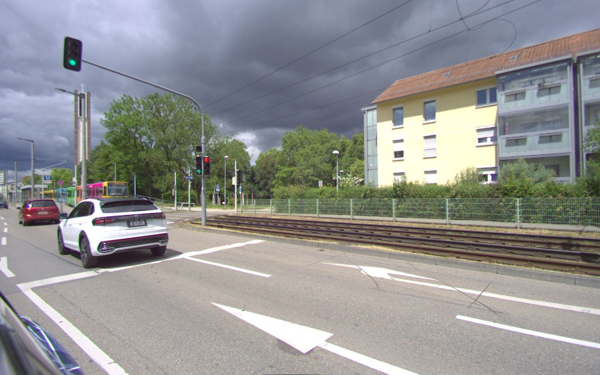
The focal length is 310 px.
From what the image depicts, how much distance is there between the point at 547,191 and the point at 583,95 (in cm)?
802

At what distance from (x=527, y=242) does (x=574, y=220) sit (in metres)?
5.30

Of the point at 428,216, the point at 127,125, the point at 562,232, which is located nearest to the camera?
the point at 562,232

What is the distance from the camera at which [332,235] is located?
39.3 feet

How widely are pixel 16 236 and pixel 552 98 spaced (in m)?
27.8

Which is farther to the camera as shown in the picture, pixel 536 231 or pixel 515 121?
pixel 515 121

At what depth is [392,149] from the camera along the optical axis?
2571 cm

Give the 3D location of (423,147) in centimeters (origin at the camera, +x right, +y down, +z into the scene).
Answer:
(988, -290, 2402)

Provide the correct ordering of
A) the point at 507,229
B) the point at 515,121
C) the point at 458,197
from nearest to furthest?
the point at 507,229
the point at 458,197
the point at 515,121

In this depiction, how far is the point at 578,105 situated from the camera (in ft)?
58.9

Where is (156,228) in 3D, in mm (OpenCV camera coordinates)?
(-2905, 855, 6535)

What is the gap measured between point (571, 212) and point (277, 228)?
38.7 feet

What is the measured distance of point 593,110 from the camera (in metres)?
17.6

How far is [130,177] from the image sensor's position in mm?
49811

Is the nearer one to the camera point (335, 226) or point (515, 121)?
point (335, 226)

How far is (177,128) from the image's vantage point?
5555cm

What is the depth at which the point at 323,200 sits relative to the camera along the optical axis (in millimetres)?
21193

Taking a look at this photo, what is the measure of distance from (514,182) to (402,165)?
11521 mm

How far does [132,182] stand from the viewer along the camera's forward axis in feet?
157

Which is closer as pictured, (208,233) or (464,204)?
(208,233)

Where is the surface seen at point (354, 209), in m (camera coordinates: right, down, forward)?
(3.17, 1.20, 16.81)

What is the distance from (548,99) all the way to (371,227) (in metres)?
13.1

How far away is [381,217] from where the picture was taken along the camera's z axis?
17.4 m
